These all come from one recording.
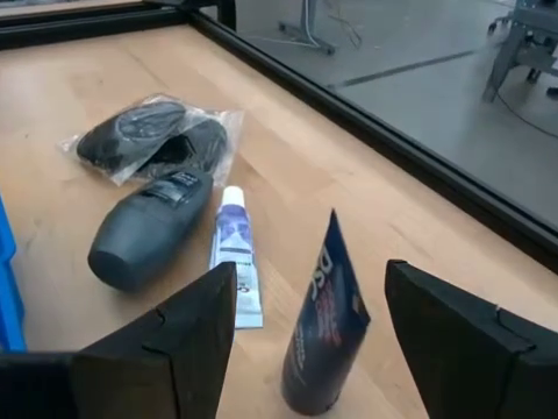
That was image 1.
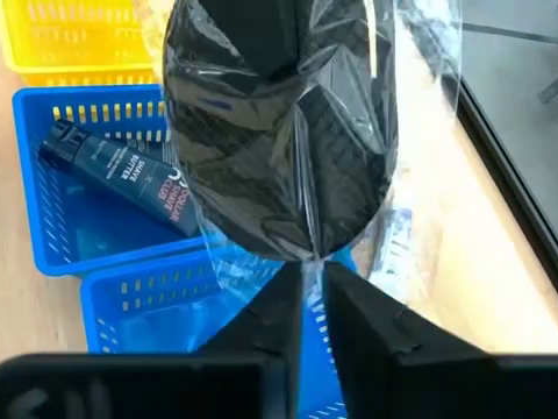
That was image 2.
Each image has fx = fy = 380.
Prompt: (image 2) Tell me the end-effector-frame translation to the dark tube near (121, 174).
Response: 9.7 centimeters to the left, 0.0 centimeters up and 11.2 centimeters forward from the fingertips.

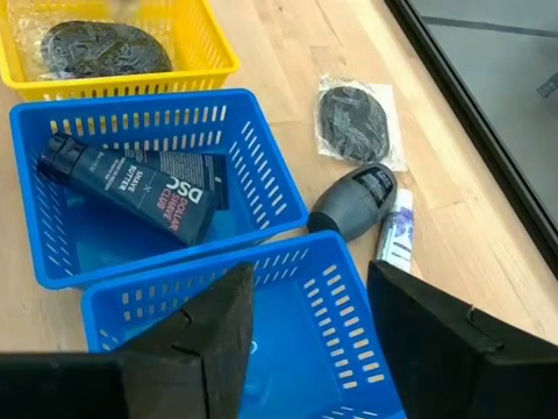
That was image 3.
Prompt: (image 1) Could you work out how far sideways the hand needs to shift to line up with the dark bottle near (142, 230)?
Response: Probably 8.4 centimeters to the left.

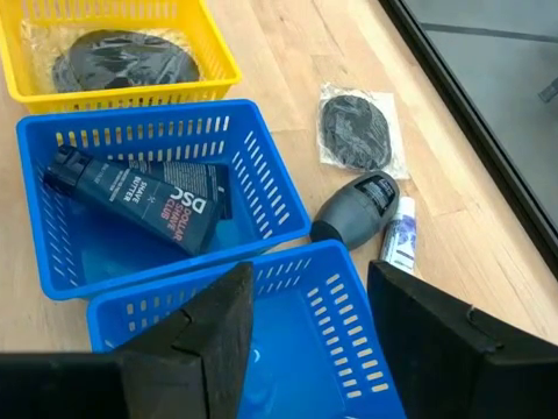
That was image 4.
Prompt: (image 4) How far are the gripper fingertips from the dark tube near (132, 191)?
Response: Something like 15.0 centimeters.

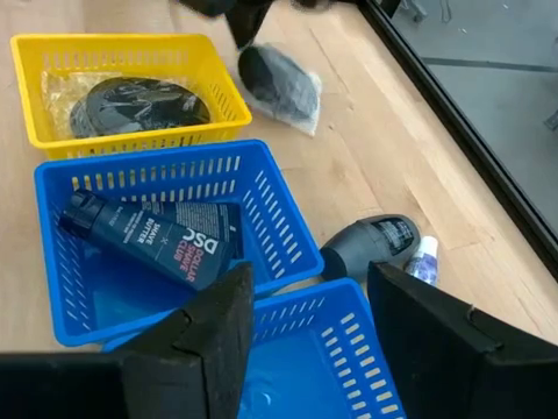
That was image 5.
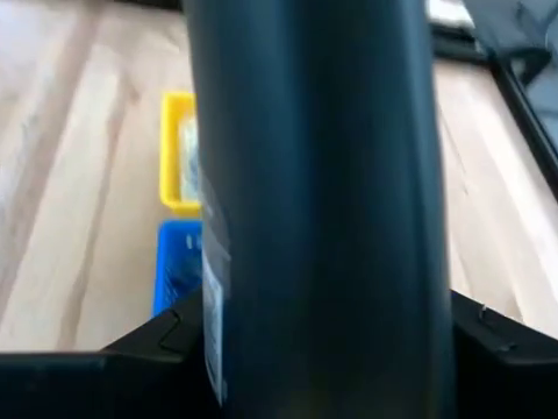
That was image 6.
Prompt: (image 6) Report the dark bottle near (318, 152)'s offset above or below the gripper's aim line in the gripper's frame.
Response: Shift 4.5 centimeters up to line up.

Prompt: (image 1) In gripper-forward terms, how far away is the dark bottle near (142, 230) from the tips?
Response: 9.6 centimeters along the approach axis.

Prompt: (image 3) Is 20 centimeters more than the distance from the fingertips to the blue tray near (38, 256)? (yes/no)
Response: yes

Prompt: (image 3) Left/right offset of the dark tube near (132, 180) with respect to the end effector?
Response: Around 9.3 centimeters to the left.

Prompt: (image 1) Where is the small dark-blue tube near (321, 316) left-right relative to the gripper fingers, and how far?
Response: Close to 0.6 centimeters to the right.

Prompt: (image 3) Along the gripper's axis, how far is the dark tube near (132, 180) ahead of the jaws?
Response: 11.8 centimeters in the pointing direction.

